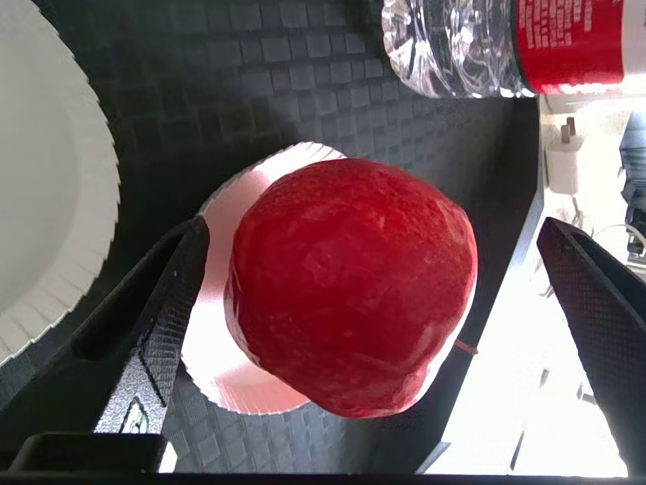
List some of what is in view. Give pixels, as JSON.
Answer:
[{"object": "round red toy fruit", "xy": [350, 283]}]

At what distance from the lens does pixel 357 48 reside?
0.608 feet

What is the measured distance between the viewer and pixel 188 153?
0.145 metres

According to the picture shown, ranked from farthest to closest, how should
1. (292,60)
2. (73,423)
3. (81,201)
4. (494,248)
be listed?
(494,248) → (292,60) → (81,201) → (73,423)

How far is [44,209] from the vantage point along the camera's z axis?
4.59 inches

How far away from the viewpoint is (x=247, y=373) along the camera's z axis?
17.2 cm

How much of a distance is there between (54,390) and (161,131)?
90 mm

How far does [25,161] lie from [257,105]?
75mm

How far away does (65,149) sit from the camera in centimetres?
11.5

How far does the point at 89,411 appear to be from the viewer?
67 mm

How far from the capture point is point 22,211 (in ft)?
0.376

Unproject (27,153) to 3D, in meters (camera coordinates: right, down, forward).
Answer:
(-0.075, -0.023, 0.112)

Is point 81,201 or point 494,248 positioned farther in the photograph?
point 494,248

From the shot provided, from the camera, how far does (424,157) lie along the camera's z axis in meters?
0.233

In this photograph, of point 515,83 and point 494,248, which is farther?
point 494,248

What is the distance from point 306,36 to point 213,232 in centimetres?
8.4

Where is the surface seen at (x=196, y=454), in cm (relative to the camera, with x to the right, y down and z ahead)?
(-5.0, 8.5, 17.3)

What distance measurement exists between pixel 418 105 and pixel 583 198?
20.6cm
